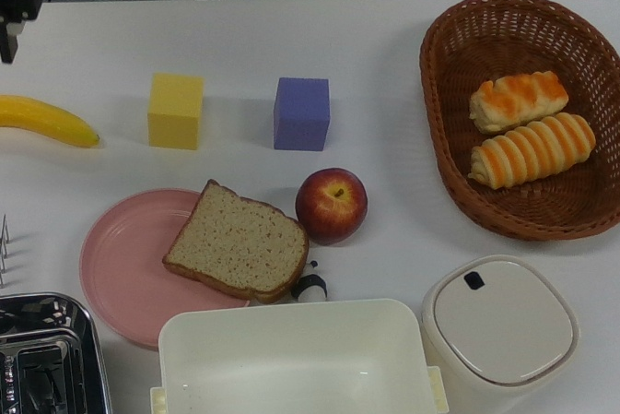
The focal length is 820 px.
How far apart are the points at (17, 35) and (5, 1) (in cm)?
2.6
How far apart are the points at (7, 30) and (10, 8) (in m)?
0.021
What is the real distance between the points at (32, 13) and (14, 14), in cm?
1.8
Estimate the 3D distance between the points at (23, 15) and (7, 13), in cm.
1.2
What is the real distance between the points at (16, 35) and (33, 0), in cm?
3.2
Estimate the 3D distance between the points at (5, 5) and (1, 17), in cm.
0.9
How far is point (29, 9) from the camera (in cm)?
56.3
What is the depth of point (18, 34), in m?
0.596
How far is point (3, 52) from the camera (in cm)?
59.9
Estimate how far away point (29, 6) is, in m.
0.561
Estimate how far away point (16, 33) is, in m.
0.589
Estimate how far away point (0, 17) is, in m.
0.572
